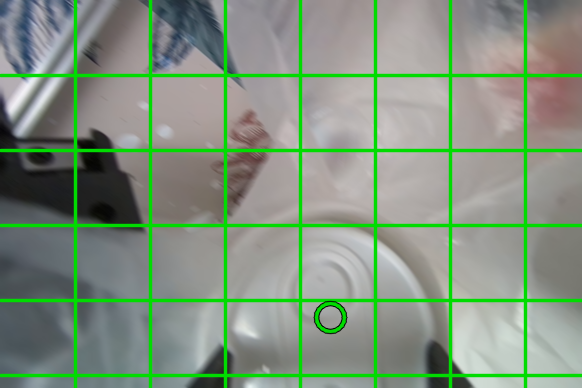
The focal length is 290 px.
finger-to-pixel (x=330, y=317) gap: 1.6cm
